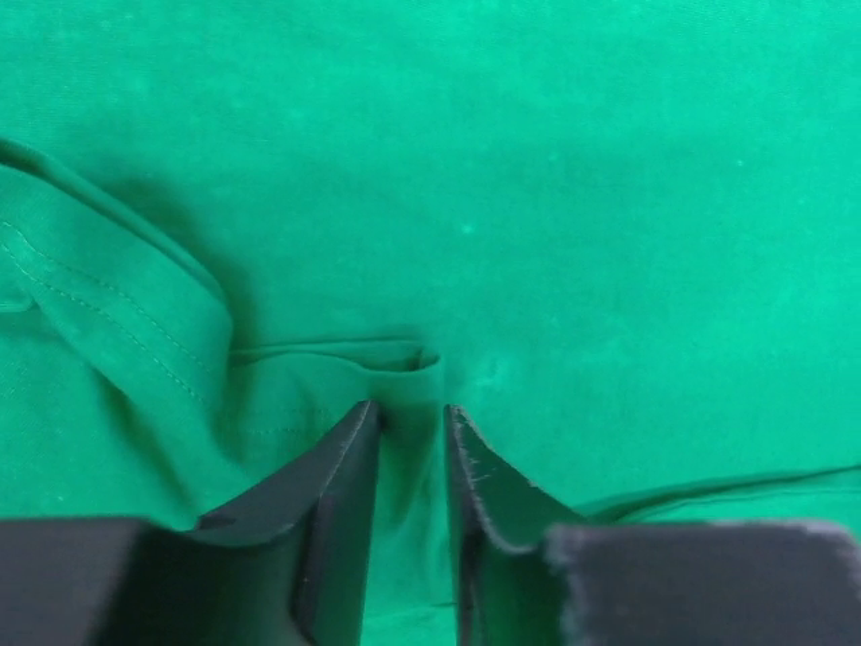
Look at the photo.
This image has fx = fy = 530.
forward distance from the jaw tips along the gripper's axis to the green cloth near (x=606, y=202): 2.4 inches
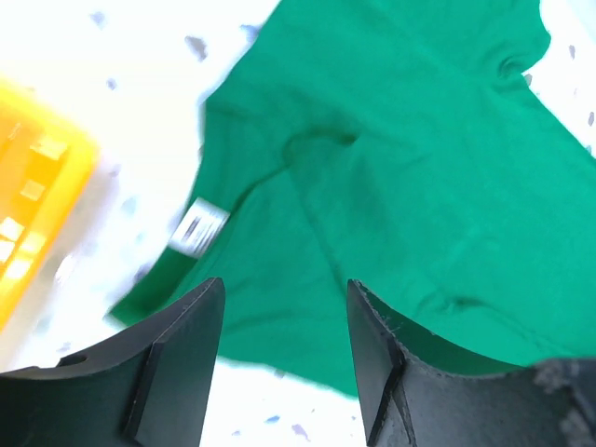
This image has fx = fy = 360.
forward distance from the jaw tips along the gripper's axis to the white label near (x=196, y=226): 3.3 inches
